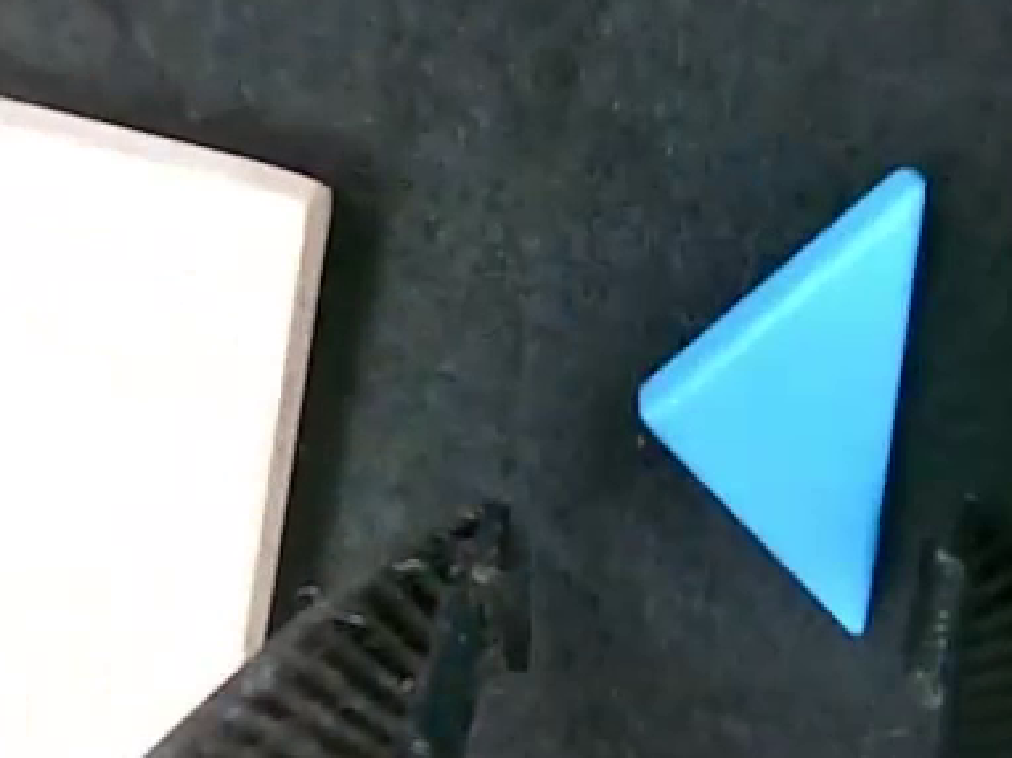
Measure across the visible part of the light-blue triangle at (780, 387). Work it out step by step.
Actual size ≈ 2.4 cm
Edges: (661, 371), (897, 403)
Size in the image = sqrt((897 - 661)^2 + (403 - 371)^2) = 238 px
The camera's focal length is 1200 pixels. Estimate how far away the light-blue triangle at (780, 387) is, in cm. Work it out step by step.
Depth = focal length * actual size / size in the image = 1200 * 2.4 / 238 = 12.1 cm
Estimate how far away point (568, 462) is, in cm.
13.0
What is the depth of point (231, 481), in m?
0.129
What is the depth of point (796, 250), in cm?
12.1
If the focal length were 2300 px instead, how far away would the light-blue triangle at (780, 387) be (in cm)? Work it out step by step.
Depth = focal length * actual size / size in the image = 2300 * 2.4 / 238 = 23.2 cm
